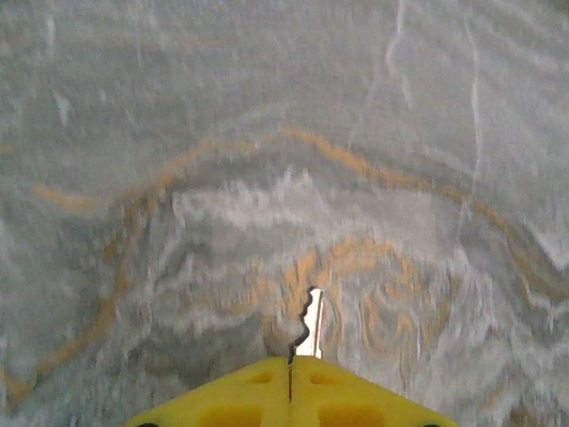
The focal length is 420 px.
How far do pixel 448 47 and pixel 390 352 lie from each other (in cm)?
8.4

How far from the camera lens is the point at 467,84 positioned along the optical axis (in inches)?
4.67

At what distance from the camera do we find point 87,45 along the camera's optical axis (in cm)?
8.8

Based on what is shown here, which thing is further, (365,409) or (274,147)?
(274,147)

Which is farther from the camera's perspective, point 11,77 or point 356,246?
point 356,246

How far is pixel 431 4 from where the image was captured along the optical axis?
0.116 m

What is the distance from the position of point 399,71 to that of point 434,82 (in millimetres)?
11

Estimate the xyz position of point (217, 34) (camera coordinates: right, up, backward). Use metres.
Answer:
(-0.015, 0.041, -0.097)

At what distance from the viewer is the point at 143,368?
87 millimetres

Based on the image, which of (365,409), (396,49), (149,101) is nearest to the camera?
(365,409)

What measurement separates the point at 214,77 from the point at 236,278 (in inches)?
1.81

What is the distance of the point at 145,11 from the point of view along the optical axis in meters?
0.092

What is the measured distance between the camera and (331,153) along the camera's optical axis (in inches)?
4.09

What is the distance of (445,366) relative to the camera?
0.362 ft

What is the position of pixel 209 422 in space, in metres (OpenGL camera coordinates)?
(-0.013, -0.036, -0.070)

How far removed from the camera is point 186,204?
92mm

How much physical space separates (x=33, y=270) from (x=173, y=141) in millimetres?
39

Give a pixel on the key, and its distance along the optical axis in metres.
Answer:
(307, 325), 0.099 metres
